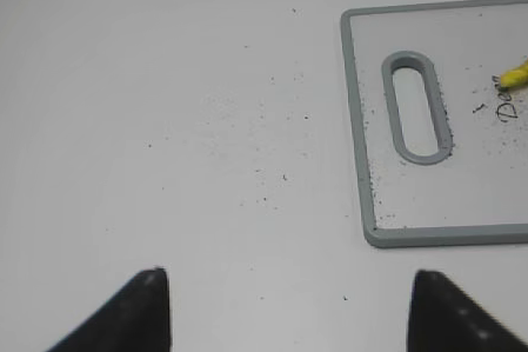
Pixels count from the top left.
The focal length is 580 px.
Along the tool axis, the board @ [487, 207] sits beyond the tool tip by 9 in.
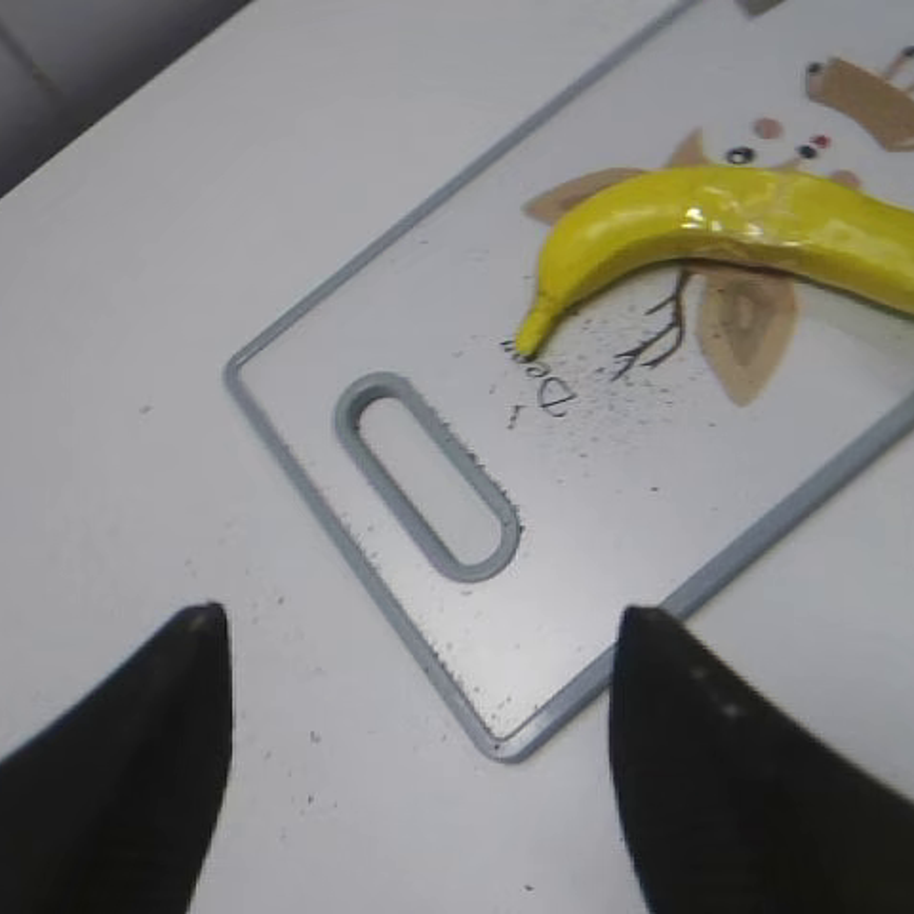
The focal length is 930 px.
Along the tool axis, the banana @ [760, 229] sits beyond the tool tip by 11 in.
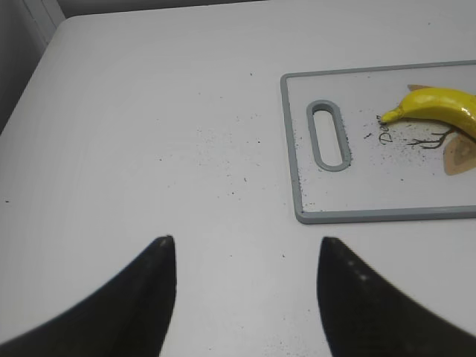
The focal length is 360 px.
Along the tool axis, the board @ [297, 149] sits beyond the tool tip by 12 in.
